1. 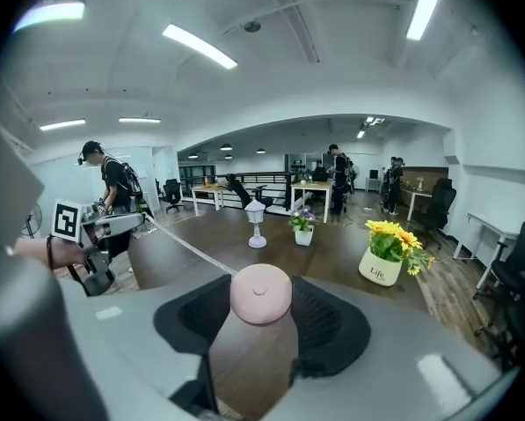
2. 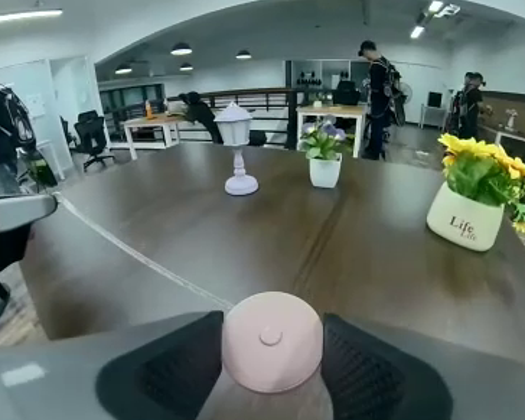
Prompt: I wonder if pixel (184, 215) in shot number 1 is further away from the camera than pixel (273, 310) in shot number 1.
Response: yes

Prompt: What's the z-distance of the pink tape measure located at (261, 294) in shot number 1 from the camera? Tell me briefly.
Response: About 0.09 m from the camera.

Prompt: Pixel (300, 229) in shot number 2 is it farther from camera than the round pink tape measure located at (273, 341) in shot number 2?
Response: yes

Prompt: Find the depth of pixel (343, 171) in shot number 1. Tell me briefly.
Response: I'd estimate 2.63 m.

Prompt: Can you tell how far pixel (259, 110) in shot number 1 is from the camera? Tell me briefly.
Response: It's about 2.63 m away.

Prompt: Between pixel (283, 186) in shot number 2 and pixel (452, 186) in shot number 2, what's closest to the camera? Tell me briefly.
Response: I'd say pixel (452, 186) in shot number 2.

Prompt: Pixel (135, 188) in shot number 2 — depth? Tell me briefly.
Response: About 0.56 m from the camera.

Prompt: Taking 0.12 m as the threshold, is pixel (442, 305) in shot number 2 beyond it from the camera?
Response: yes

